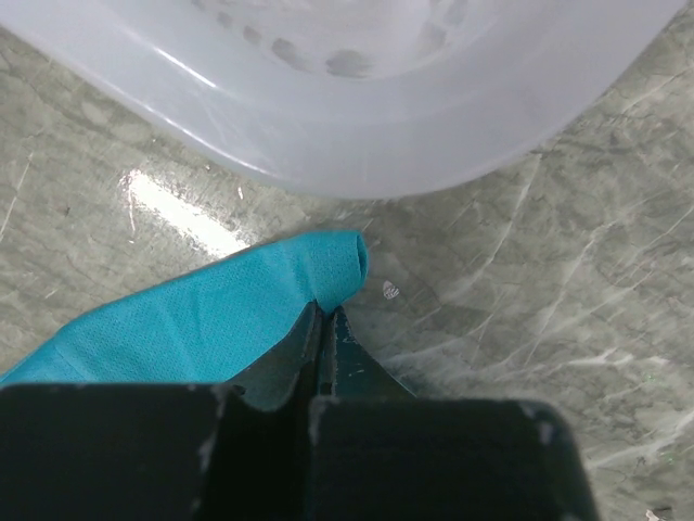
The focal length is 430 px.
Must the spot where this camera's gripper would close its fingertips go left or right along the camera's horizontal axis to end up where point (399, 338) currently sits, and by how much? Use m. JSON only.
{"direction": "right", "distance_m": 0.028}

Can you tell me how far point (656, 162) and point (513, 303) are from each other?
0.238 feet

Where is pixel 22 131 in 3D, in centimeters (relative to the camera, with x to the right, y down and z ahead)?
(-11.7, -4.8, 15.2)

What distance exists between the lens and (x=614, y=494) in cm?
20.0

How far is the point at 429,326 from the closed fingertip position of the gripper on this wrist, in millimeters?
48

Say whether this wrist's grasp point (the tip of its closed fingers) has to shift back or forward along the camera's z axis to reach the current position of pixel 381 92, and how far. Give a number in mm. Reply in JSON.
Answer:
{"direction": "back", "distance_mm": 96}

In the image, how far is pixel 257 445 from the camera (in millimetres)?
48

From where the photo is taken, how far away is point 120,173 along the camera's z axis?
156 millimetres

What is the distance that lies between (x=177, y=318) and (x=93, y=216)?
0.05 metres

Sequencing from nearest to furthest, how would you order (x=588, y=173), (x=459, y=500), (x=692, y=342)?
(x=459, y=500) → (x=588, y=173) → (x=692, y=342)

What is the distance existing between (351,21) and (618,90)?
3.76 inches

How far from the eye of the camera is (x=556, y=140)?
0.15m

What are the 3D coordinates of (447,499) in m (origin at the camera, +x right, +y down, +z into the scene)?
(0.007, 0.016, 0.029)

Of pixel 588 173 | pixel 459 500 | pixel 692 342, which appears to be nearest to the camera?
pixel 459 500

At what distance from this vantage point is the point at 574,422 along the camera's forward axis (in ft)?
0.62

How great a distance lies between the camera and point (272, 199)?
0.521 feet

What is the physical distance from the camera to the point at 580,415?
0.612ft

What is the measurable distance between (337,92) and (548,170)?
5.00 inches

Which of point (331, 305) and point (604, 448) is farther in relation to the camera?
point (604, 448)

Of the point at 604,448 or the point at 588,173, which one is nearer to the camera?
the point at 588,173

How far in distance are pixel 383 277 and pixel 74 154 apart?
12.4 cm

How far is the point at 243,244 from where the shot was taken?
16.4 centimetres

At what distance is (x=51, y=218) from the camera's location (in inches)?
6.36

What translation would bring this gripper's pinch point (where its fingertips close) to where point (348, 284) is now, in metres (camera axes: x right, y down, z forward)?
(0.007, -0.010, 0.010)

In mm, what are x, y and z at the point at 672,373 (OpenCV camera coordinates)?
(141, 47, 180)

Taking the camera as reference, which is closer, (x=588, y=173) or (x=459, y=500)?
(x=459, y=500)

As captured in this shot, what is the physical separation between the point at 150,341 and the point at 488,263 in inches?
5.54
